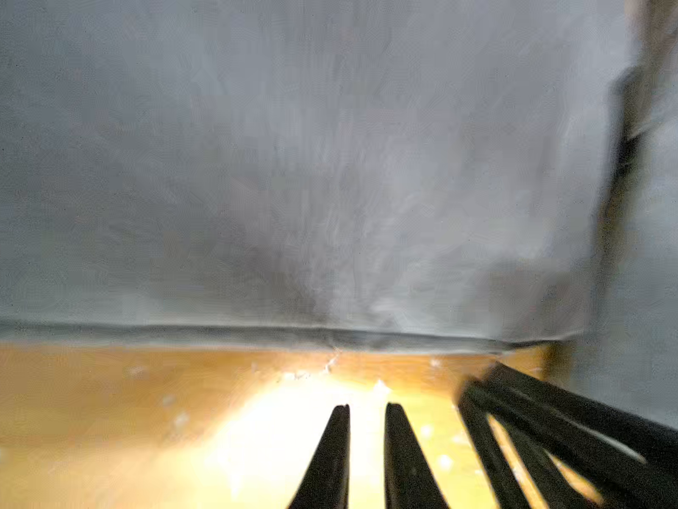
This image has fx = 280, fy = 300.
**Estimate depth: the surface at (351, 429).**
The surface at (351, 429) is at a depth of 142 millimetres.

**hey which is further back, the surface at (331, 423) or the surface at (319, 338)**
Out of the surface at (331, 423) and the surface at (319, 338), the one further from the camera is the surface at (319, 338).

**Calculate the distance from the surface at (541, 431) to the surface at (351, 429).**
The segment joining the surface at (541, 431) and the surface at (351, 429) has a length of 82 millimetres.

**Say the depth of the surface at (445, 359).**
The camera depth at the surface at (445, 359) is 155 millimetres.

